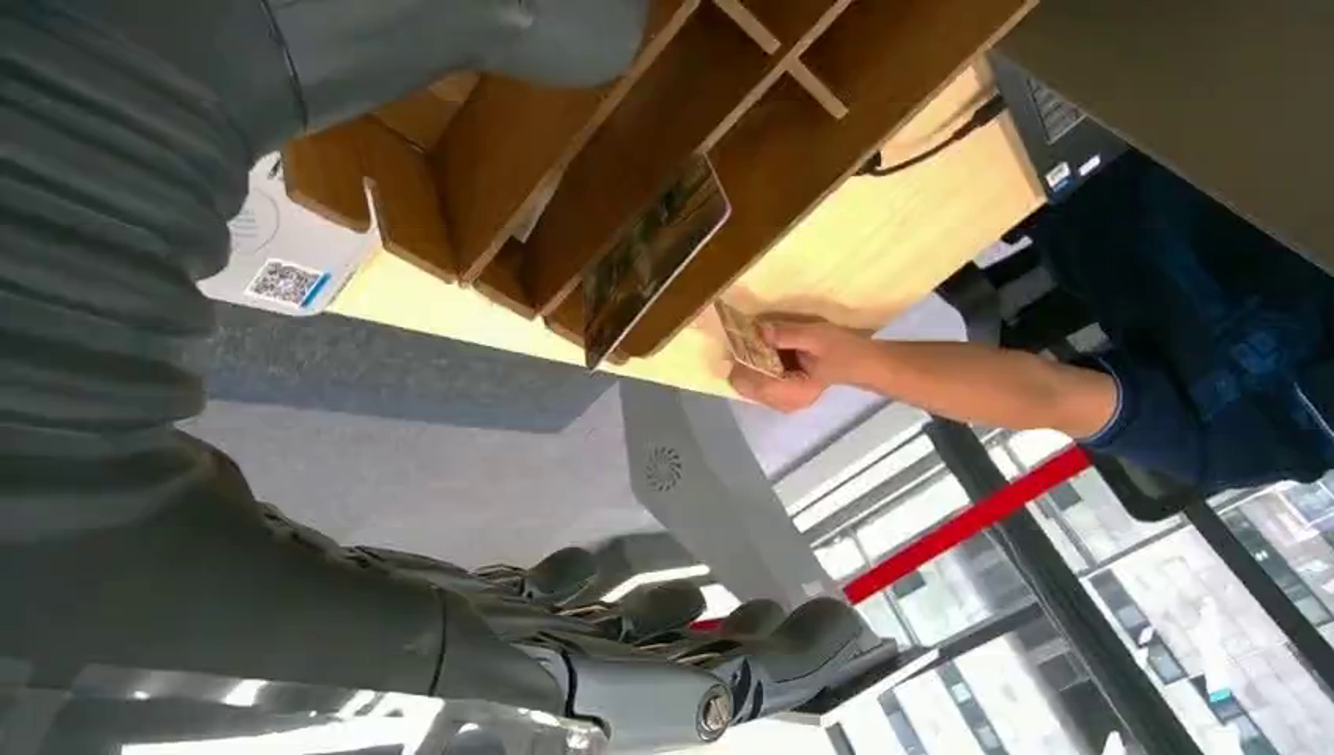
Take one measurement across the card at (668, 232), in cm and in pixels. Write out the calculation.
Actual size ≈ 5.4 cm
Edges: (585, 328), (717, 176)
Size in the image = √((717 - 585)² + (328 - 176)²) = 201 px
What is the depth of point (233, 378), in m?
1.444
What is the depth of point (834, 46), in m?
0.183
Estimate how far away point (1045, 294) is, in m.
1.092
